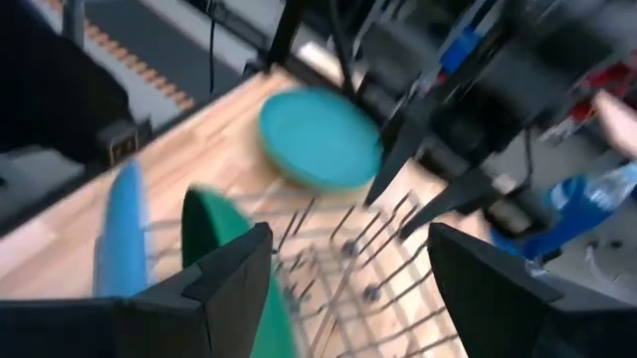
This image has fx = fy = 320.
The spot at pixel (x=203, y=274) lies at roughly 0.07 m from the camera.
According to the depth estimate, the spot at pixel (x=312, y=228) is 0.53 m from the camera.
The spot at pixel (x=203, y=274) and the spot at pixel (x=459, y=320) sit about 0.07 m from each other.
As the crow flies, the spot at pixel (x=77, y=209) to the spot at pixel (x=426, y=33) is 2.78 m.
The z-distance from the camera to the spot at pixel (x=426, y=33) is 2.61 m.
